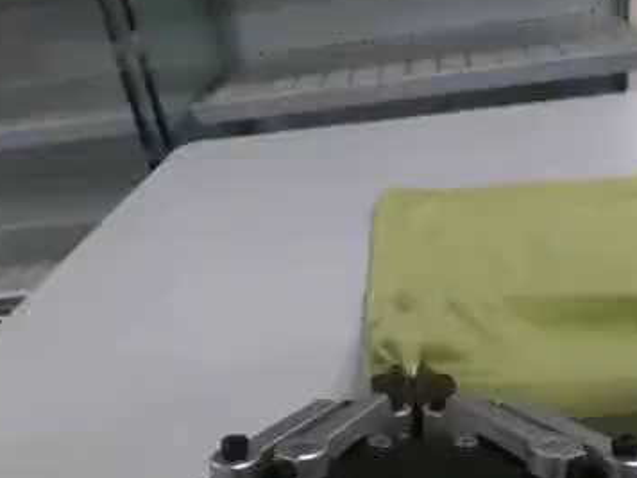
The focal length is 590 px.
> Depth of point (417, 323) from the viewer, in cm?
~30.6 cm
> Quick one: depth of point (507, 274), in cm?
~34.3 cm
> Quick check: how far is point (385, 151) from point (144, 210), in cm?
~23.8 cm
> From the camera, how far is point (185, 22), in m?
~1.206 m
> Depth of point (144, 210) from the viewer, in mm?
~561 mm
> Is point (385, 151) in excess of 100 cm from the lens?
No
